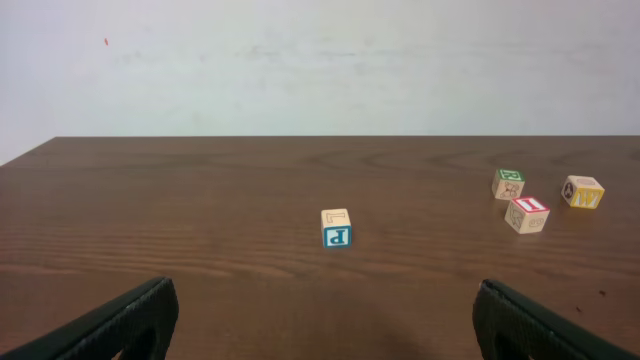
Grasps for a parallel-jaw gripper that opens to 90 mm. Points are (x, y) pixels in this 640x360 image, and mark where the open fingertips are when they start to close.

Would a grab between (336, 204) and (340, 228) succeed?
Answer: No

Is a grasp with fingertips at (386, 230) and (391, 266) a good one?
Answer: No

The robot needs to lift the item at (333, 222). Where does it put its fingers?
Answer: [[312, 235], [357, 233]]

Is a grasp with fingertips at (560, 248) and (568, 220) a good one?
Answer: No

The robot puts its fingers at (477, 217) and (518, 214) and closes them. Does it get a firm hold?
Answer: No

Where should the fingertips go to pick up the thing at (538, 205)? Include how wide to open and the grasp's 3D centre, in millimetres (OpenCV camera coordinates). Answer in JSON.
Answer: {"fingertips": [[498, 219], [550, 223]], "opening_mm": 58, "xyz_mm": [237, 48, 378]}

